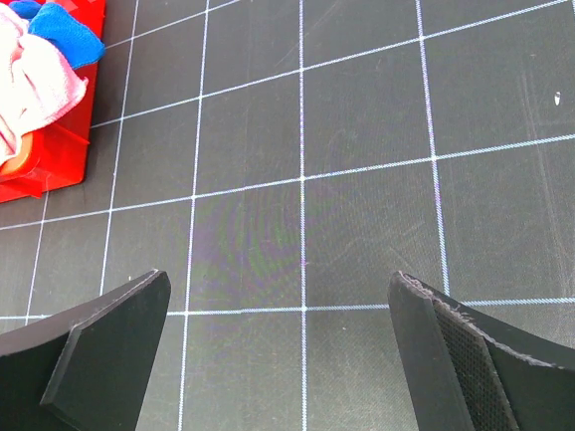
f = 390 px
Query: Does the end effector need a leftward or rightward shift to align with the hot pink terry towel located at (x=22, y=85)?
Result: Left.
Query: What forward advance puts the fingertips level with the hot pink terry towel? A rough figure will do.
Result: 257 mm.
